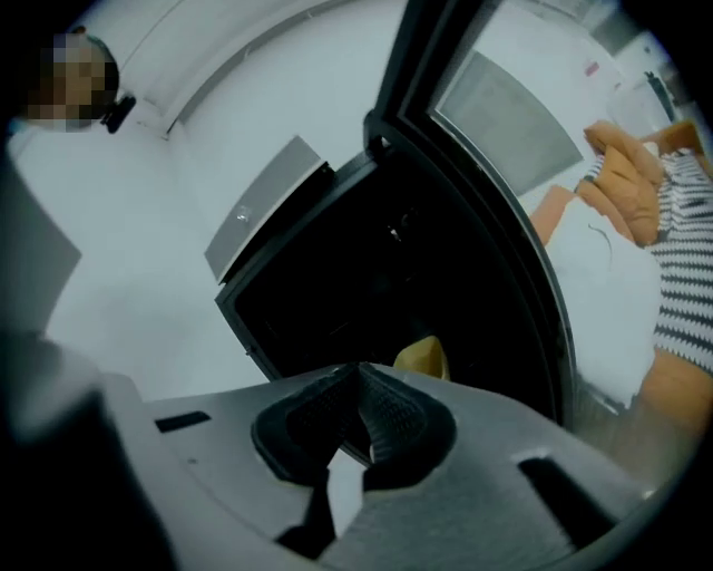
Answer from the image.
1. Kindly provide the distance between the surface at (420,134) and the surface at (266,199). In centimetres, please. Format: JSON
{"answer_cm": 18.6}
2. What depth does the camera see the surface at (420,134) at? In centimetres, please. Format: JSON
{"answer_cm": 10.8}
3. Please report the distance between the lens and the surface at (393,138). In centimetres, please. Format: JSON
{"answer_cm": 13.5}
4. Find the depth of the surface at (245,241). In centimetres, please. Format: JSON
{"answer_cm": 20.1}
5. Tell me the distance between the camera and the surface at (266,199). In centimetres, please. Format: JSON
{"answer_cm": 18.6}
6. how far past the surface at (466,171) is the surface at (225,240), depth-wise
In centimetres, please. Format: JSON
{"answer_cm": 10.4}
